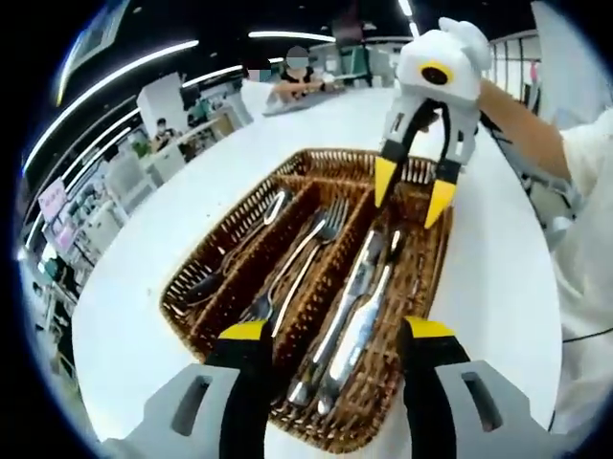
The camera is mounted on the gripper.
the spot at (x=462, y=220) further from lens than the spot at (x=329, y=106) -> Nope.
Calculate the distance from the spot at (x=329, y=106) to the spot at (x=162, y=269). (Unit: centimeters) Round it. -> 99 cm.
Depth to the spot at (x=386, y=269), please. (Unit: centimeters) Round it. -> 21 cm.
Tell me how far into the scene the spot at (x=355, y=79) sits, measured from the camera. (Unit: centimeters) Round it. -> 125 cm.
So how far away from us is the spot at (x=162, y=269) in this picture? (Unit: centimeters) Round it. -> 28 cm.
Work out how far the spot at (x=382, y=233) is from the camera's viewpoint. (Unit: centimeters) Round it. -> 24 cm.
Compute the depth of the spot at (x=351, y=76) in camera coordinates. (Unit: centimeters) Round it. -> 121 cm.
